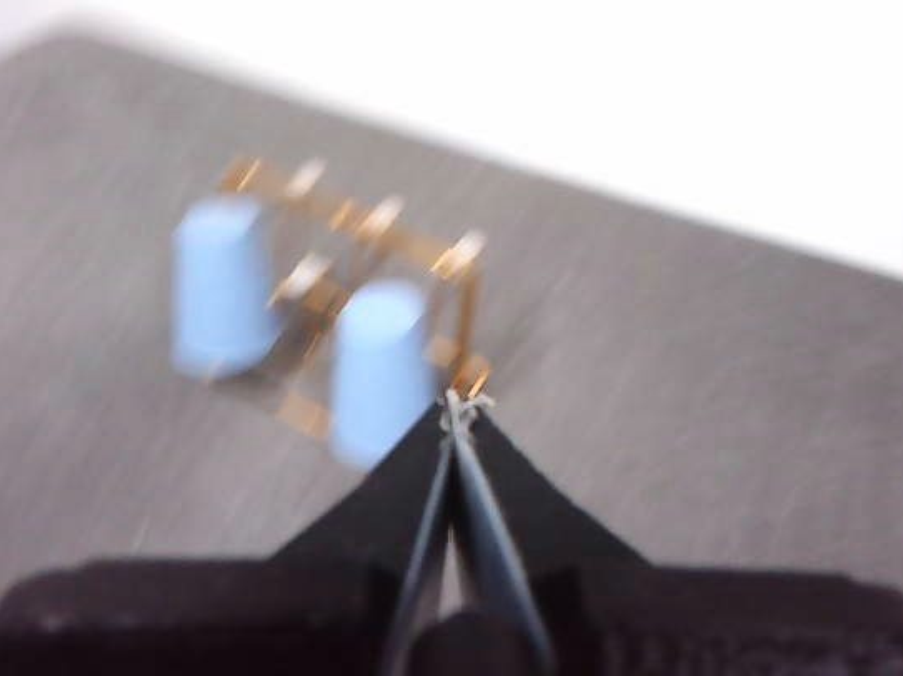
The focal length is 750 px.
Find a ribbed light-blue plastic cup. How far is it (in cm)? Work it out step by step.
Position in the image: (384, 385)
Endpoints: (332, 373), (435, 373)
Apparent size = 435 - 332 = 103 px
Actual size ≈ 7.6 cm
Distance = focal length * actual size / apparent size = 750 * 7.6 / 103 = 55.3 cm
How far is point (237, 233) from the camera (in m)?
0.534
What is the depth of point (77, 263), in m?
0.738
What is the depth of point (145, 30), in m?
1.065
